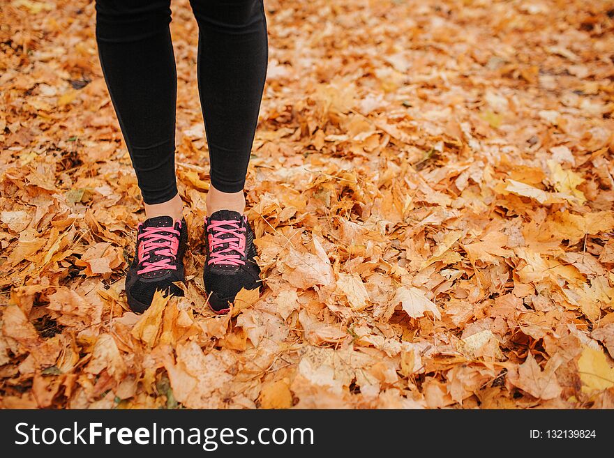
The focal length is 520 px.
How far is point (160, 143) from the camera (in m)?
0.841
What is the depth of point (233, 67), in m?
0.770
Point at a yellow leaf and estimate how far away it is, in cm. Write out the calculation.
Position in the image: (151, 320)
Opposite edges: (142, 341), (162, 293)
Apparent size = sqrt((162 - 142)^2 + (341 - 293)^2) = 52 px
Actual size ≈ 8.4 cm
Distance = focal length * actual size / apparent size = 520 * 8.4 / 52 = 84.0 cm
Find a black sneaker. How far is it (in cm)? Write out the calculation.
Position in the image: (228, 258)
Opposite edges: (227, 311), (229, 210)
Apparent size = sqrt((229 - 227)^2 + (311 - 210)^2) = 101 px
Actual size ≈ 17.9 cm
Distance = focal length * actual size / apparent size = 520 * 17.9 / 101 = 92.2 cm
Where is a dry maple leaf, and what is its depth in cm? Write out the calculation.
Position in the image: (537, 378)
Opposite edges: (509, 372), (558, 382)
Apparent size = sqrt((558 - 509)^2 + (382 - 372)^2) = 50 px
Actual size ≈ 7.7 cm
Distance = focal length * actual size / apparent size = 520 * 7.7 / 50 = 80.1 cm
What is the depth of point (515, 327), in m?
0.888
